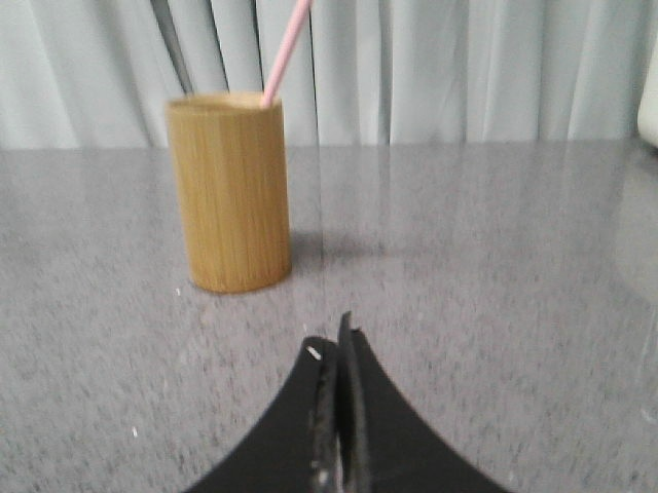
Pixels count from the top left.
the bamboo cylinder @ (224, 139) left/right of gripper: left
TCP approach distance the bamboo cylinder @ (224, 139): 22.9 cm
